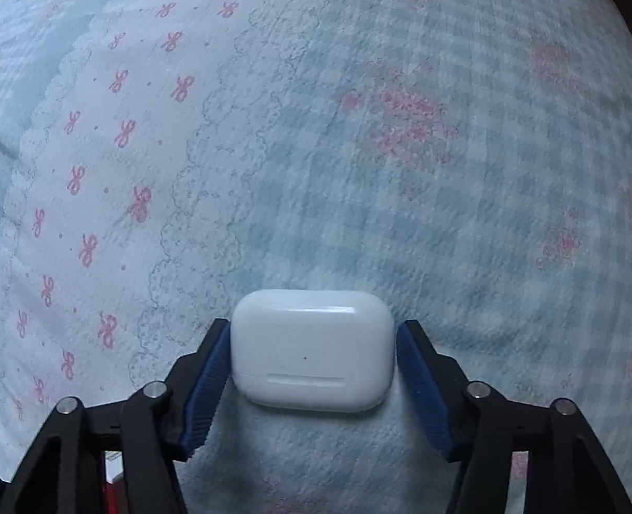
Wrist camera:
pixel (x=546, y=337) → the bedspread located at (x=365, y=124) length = 4.8 inches
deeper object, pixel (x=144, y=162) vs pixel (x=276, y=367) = pixel (x=144, y=162)
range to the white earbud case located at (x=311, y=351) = 3.9 inches
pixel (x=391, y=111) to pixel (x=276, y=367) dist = 4.4 inches
